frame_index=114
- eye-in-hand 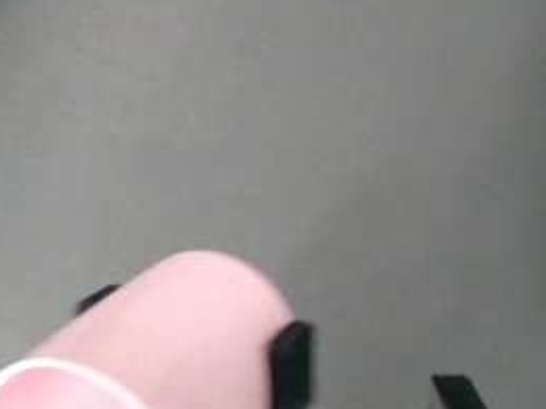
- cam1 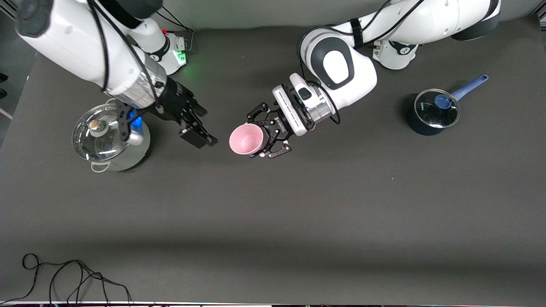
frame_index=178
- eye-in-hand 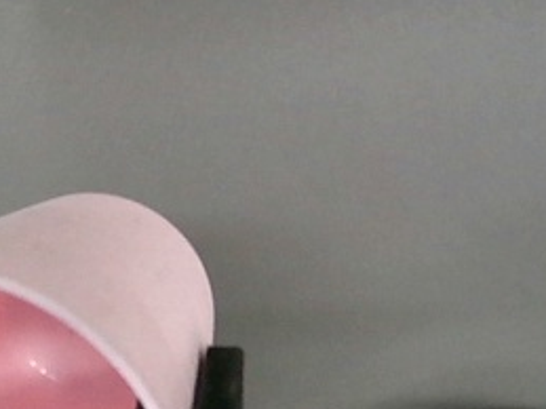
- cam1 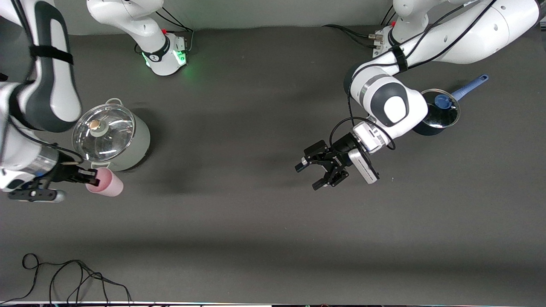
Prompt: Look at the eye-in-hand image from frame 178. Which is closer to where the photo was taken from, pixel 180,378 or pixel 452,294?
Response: pixel 180,378

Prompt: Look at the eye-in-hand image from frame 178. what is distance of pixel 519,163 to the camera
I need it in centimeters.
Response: 40.0 cm

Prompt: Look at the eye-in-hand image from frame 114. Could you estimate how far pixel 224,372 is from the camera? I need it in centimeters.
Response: 25.1 cm

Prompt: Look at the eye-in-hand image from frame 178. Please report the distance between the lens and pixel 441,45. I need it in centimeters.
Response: 39.0 cm

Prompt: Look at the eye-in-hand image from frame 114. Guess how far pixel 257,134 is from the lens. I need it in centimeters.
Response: 64.4 cm

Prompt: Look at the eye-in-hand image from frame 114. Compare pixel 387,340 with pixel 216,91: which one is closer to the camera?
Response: pixel 216,91

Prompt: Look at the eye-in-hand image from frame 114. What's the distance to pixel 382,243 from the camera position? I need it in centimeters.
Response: 68.0 cm

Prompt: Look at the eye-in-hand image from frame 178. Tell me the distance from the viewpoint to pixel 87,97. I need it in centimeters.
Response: 39.6 cm

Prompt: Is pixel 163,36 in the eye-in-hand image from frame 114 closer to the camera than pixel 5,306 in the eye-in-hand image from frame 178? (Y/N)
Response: N

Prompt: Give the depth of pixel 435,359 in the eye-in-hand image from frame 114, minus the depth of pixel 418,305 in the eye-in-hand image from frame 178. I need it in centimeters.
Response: 32.4 cm

